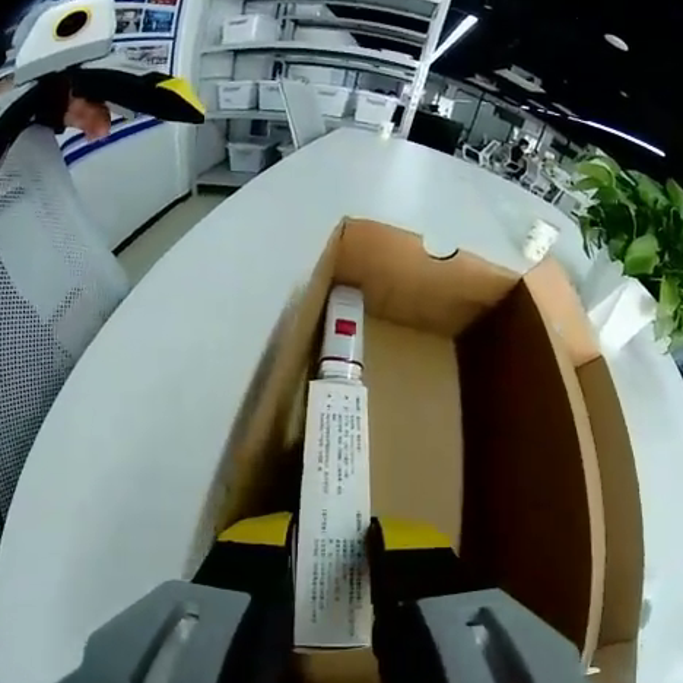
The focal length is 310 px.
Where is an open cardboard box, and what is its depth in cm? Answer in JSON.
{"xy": [496, 419], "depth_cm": 19.9}
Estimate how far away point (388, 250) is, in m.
0.220
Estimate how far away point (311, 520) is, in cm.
9.9
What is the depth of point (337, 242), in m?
0.203
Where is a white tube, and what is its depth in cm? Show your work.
Location: (343, 332)
Edges: (324, 332), (362, 335)
Apparent span = √((362 − 324)² + (335 − 332)²) = 38 px
True span ≈ 2.6 cm
Distance = focal length × true span / apparent span = 310 × 2.6 / 38 = 21.2 cm
